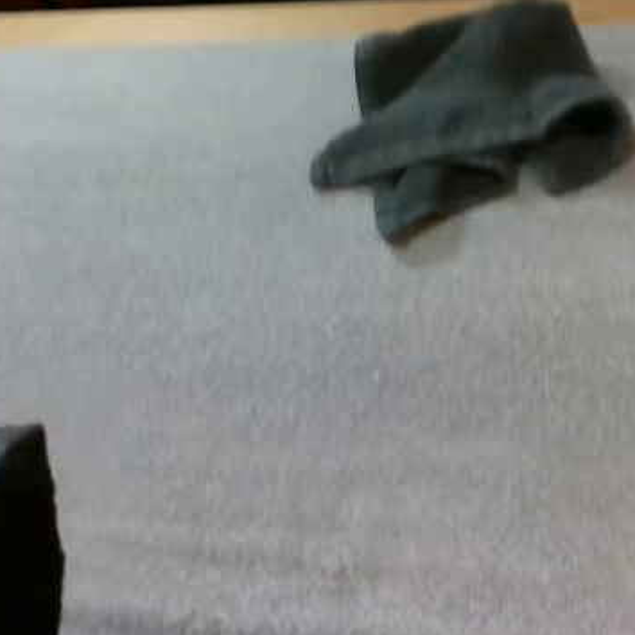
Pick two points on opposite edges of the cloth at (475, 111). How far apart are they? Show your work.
True span ≈ 18.3 cm
Opposite edges: (316, 158), (595, 77)
Apparent span = √((595 - 316)² + (158 - 77)²) = 291 px
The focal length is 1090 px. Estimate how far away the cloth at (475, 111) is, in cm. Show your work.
Distance = focal length × true span / apparent span = 1090 × 18.3 / 291 = 68.5 cm
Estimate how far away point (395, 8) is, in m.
0.865
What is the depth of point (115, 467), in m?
0.546
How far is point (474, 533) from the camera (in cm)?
48.3
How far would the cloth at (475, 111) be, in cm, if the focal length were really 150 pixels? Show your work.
Distance = focal length × true span / apparent span = 150 × 18.3 / 291 = 9.4 cm
